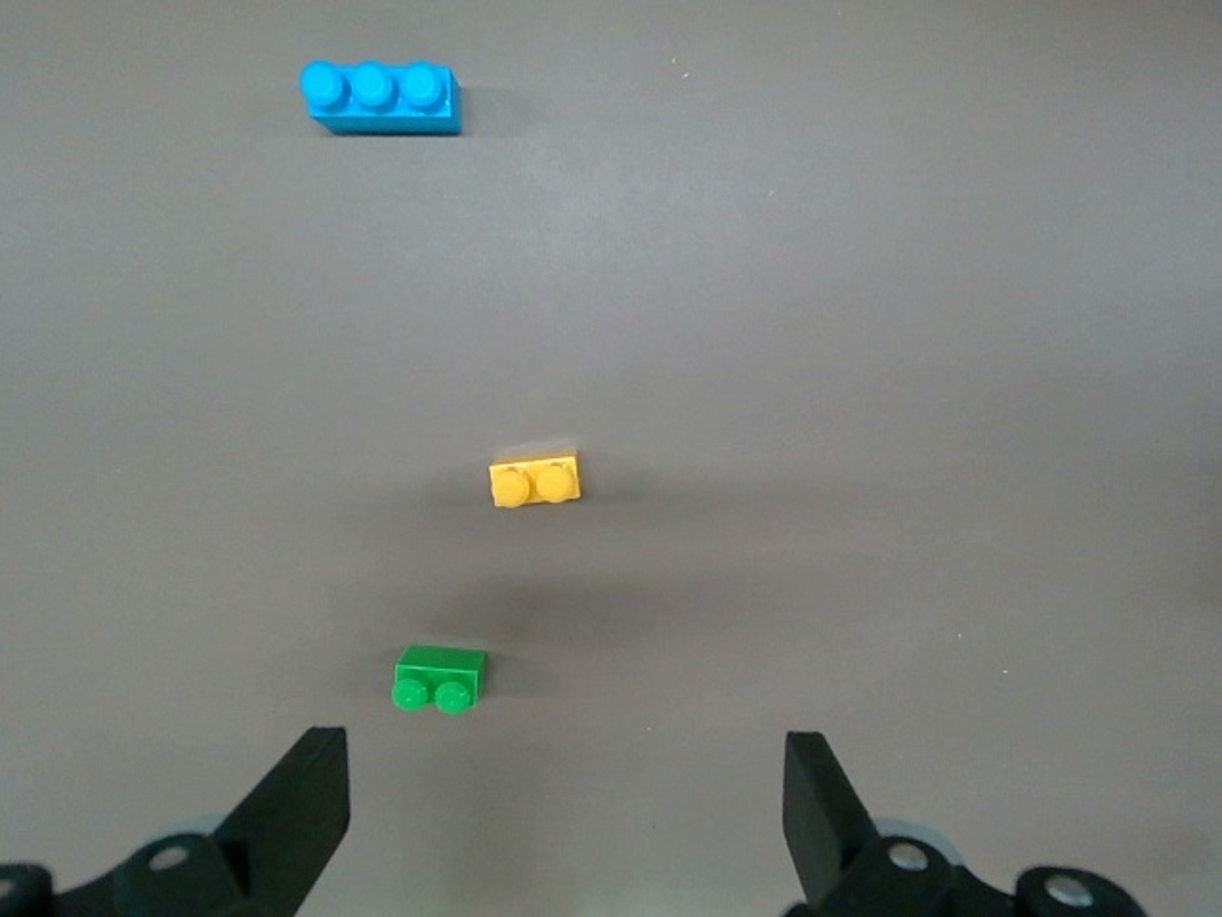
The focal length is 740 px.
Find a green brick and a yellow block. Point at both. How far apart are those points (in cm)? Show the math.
Green brick: at (440, 677), depth ≈ 55.9 cm
Yellow block: at (524, 482), depth ≈ 52.8 cm
Gap in the image plane ≈ 16.3 cm
Depth gap = 55.9 − 52.8 = 3.1 cm
Total distance = √(gap in the image plane² + depth gap²) = √(16.3² + 3.1²) = 16.6 cm
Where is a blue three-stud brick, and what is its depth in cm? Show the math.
Position in the image: (371, 96)
Opposite edges: (304, 97), (459, 97)
Size in pixels = 459 − 304 = 155 px
Physical size ≈ 9.8 cm
Distance from the camera = focal length × physical size ÷ size in pixels = 740 × 9.8 ÷ 155 = 46.8 cm
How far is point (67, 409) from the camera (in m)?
0.550
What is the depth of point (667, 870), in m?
0.639
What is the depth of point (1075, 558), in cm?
59.8
